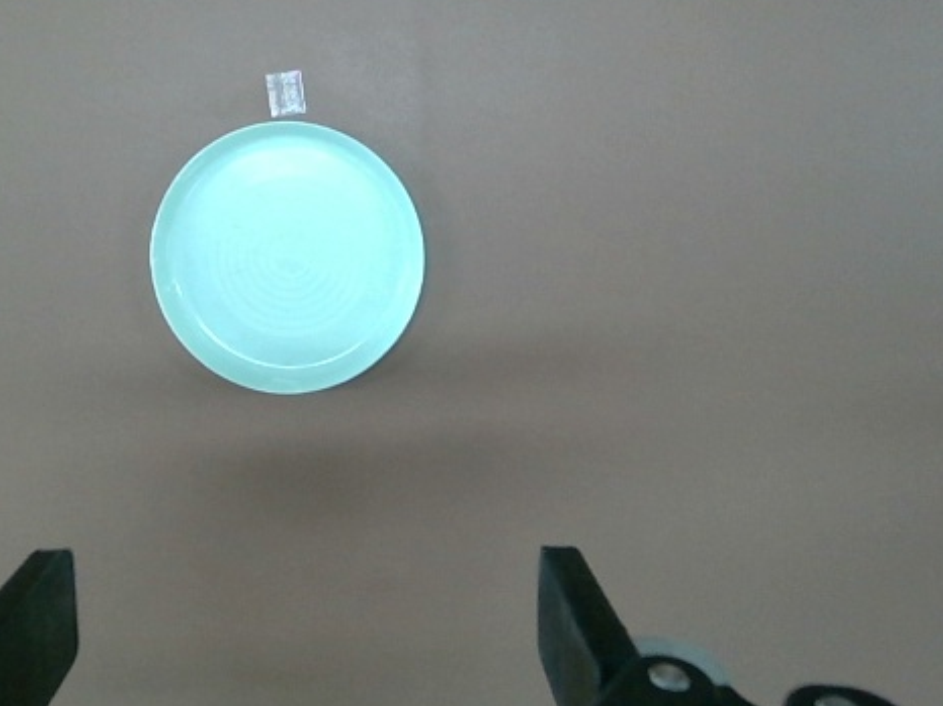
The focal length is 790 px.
Looking at the picture, what's the actual width of the green plate @ 290,255? A rough figure will do.
Roughly 186 millimetres.
